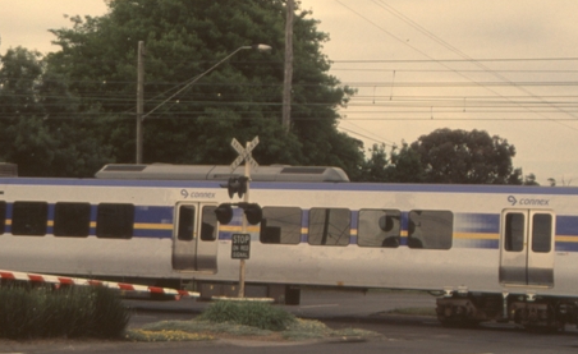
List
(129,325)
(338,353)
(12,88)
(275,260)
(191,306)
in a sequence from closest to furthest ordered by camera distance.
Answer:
(338,353)
(129,325)
(275,260)
(191,306)
(12,88)

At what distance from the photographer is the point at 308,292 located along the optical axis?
160 ft

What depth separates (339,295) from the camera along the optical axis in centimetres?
4902

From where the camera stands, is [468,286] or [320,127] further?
[320,127]

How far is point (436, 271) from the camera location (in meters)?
29.3

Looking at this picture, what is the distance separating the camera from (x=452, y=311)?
97.9 feet

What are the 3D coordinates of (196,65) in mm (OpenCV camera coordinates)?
(-3986, -4783, 52054)

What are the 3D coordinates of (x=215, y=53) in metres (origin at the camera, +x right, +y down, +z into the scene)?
(-3.23, -5.45, 53.17)

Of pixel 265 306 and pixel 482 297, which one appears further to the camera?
pixel 482 297

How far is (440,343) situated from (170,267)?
30.4 ft

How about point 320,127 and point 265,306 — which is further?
point 320,127

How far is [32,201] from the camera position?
32.8 metres

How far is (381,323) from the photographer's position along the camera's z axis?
101ft

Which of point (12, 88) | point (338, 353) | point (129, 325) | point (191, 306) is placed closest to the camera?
point (338, 353)

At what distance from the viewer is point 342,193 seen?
99.4 feet

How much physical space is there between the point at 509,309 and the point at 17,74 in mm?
28233

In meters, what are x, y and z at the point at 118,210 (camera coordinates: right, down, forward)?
(-4.51, 0.88, 32.07)

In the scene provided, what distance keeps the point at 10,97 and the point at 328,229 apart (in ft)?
77.2

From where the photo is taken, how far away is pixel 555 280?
1109 inches

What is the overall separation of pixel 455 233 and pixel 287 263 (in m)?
4.38

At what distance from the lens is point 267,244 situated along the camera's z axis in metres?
30.8

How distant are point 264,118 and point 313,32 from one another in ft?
34.7

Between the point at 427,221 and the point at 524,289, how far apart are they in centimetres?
285
